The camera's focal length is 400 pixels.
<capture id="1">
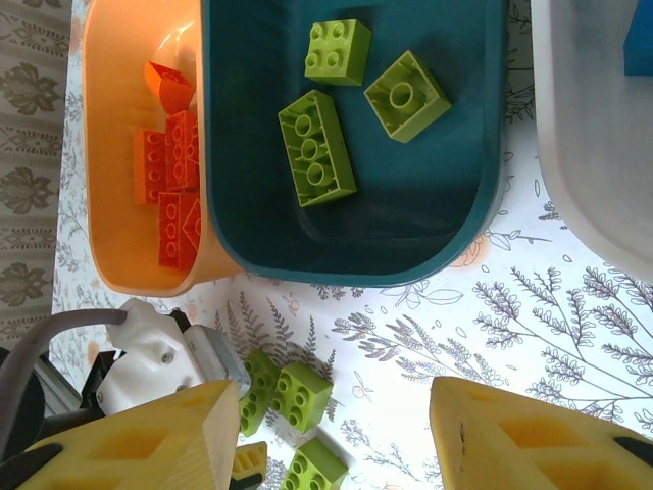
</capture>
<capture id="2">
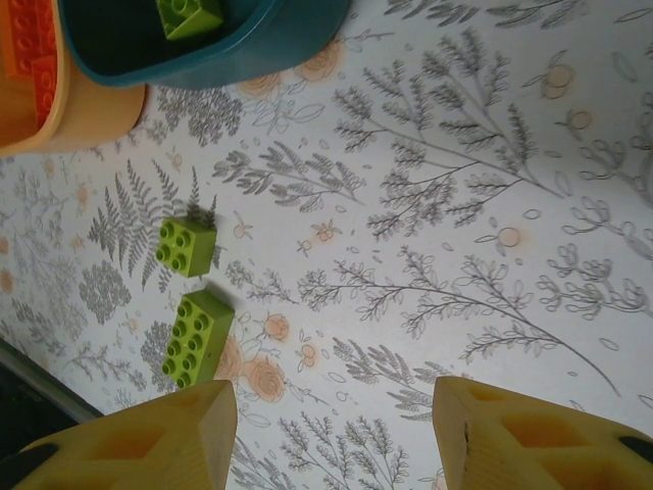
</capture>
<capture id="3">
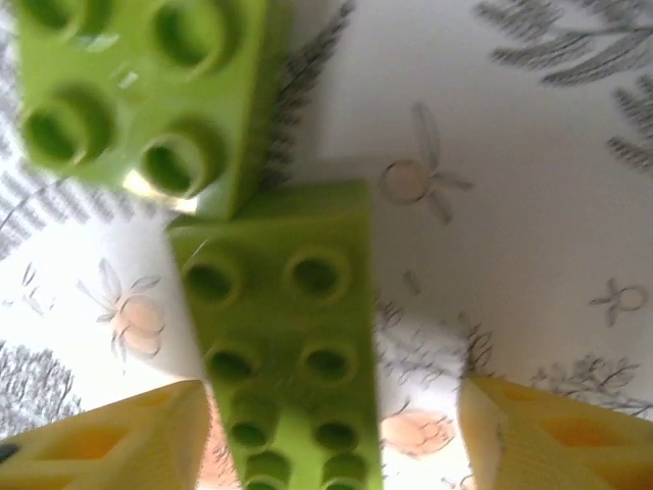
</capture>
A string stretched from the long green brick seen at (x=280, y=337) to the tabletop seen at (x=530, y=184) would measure 5.2 centimeters.
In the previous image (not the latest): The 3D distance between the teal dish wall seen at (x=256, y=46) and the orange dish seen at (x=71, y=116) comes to 14.8 centimeters.
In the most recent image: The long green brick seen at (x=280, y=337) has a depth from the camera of 6.8 centimeters.
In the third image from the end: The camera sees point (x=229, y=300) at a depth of 32.9 centimeters.
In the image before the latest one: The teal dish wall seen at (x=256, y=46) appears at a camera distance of 16.9 centimeters.
